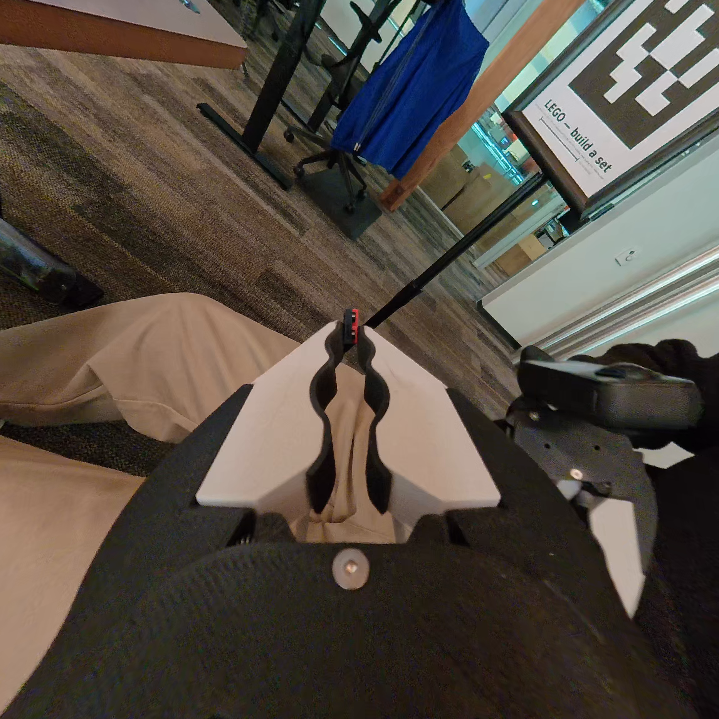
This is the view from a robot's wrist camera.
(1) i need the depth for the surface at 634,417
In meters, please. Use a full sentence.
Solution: The surface at 634,417 has a depth from the camera of 0.142 m.
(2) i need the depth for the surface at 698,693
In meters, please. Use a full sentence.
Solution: The surface at 698,693 has a depth from the camera of 0.182 m.
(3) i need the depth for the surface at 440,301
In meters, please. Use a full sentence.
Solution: The surface at 440,301 has a depth from the camera of 2.439 m.
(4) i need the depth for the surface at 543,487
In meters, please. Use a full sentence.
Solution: The surface at 543,487 has a depth from the camera of 0.068 m.
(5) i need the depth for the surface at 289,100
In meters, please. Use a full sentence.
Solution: The surface at 289,100 has a depth from the camera of 2.414 m.
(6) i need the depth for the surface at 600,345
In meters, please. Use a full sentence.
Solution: The surface at 600,345 has a depth from the camera of 2.429 m.
